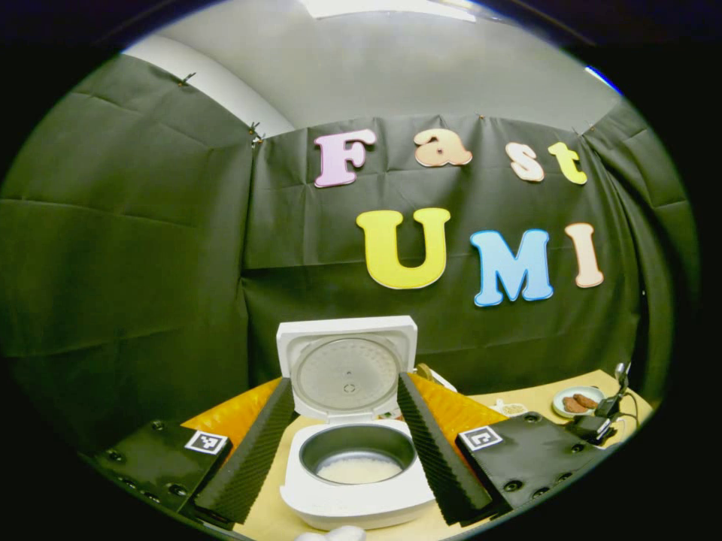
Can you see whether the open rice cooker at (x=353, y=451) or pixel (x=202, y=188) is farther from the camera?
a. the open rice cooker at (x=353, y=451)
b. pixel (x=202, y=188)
b
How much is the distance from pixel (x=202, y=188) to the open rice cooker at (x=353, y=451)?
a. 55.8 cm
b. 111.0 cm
b
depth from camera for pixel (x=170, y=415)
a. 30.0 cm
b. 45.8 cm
b
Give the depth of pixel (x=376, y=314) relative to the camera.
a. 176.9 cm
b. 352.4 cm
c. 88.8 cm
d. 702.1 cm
c
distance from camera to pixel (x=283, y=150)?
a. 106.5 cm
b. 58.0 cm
a
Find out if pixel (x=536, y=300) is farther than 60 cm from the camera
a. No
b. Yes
b
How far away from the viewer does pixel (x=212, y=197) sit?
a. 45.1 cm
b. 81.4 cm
b
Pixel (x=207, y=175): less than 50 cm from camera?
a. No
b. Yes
a
